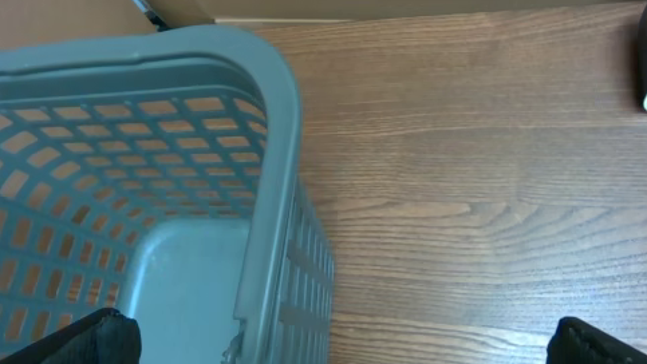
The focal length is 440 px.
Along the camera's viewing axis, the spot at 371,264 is 454 mm out.
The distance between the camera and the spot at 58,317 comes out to 405 mm.
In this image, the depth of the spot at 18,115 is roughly 321 mm.
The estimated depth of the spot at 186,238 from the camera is 496 mm.
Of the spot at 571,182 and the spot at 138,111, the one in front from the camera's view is the spot at 138,111.
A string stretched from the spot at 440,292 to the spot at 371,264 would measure 74 mm.
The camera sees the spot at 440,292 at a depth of 425 mm.
